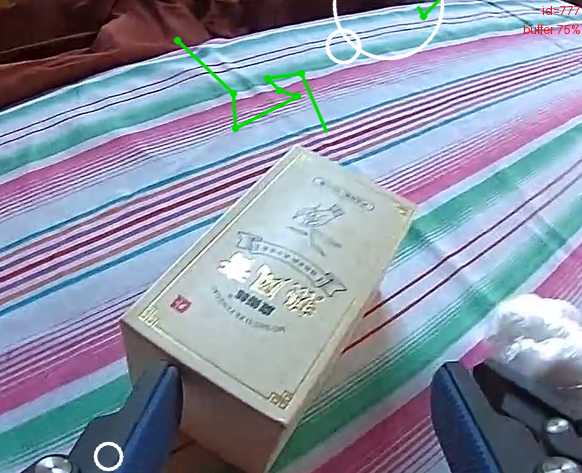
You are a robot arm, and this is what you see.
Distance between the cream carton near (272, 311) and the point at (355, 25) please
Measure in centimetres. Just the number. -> 30.3
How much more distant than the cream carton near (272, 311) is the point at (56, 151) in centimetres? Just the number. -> 9.9
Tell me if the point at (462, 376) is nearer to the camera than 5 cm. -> no
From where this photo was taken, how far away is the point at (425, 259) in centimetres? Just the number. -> 22.2
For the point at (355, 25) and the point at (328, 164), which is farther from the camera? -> point at (355, 25)
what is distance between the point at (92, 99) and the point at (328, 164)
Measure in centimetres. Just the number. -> 16.3
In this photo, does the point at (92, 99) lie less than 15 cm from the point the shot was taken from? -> no
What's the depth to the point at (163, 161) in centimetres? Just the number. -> 23.8
